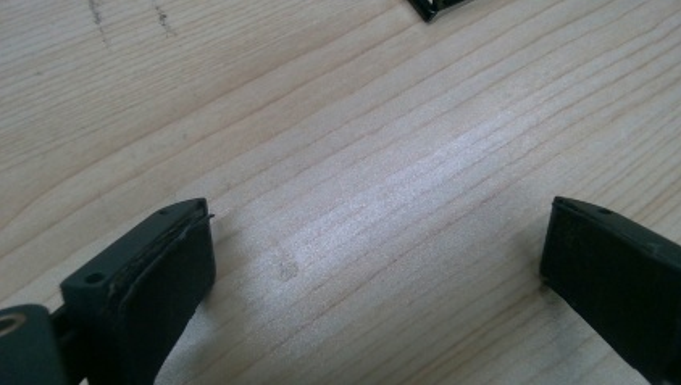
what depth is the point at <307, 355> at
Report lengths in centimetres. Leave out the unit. 9
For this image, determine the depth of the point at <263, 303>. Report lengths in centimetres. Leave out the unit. 10
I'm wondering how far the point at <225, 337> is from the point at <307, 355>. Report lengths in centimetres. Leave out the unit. 2
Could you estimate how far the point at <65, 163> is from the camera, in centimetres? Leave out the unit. 11
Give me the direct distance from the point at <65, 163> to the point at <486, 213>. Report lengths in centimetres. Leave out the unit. 13
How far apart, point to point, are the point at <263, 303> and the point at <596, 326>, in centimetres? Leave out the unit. 8
